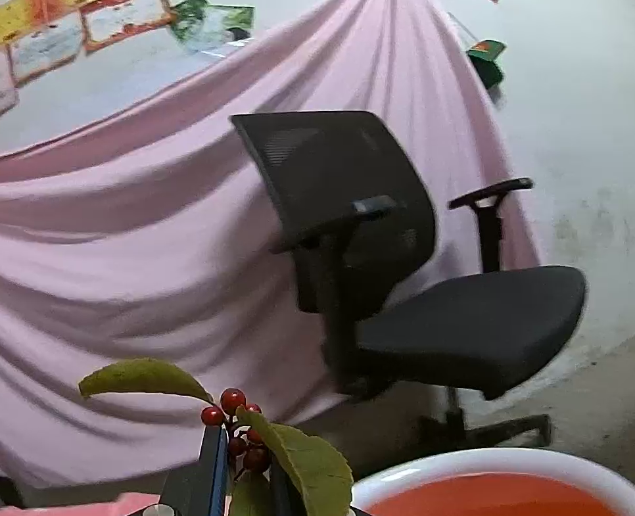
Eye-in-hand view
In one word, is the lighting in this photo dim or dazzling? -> Dim
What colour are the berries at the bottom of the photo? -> Red
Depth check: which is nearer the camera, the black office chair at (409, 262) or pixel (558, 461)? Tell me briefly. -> Pixel (558, 461).
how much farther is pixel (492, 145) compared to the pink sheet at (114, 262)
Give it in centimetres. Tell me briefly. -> Pixel (492, 145) is 17.4 centimetres farther back.
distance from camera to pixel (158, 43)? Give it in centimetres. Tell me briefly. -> About 100.7 centimetres from the camera.
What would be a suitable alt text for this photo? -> A gripper holds a sprig of berries and leaves near a round container, with an office chair and a draped cloth behind.
